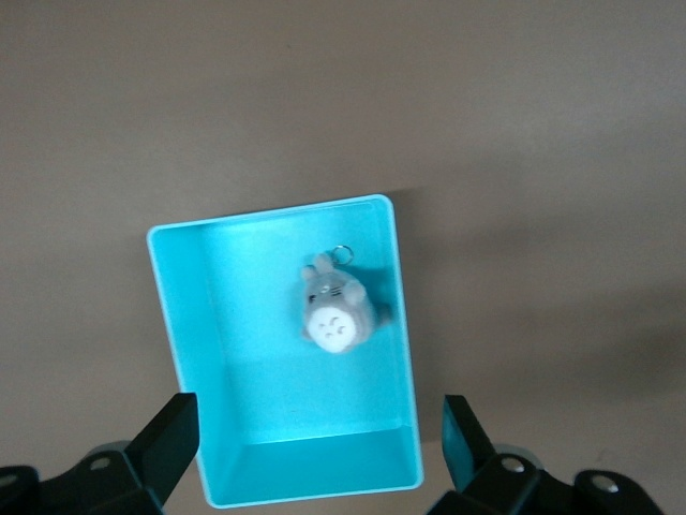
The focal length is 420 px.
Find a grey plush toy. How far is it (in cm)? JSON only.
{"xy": [341, 319], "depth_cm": 44.3}
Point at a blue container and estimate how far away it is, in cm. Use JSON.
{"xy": [303, 423], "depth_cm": 54.9}
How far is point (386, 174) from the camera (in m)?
0.488
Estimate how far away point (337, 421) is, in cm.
54.8
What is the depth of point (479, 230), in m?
0.499
